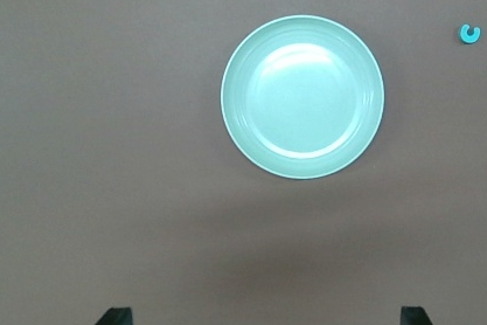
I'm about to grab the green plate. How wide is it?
197 millimeters

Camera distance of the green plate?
564 millimeters

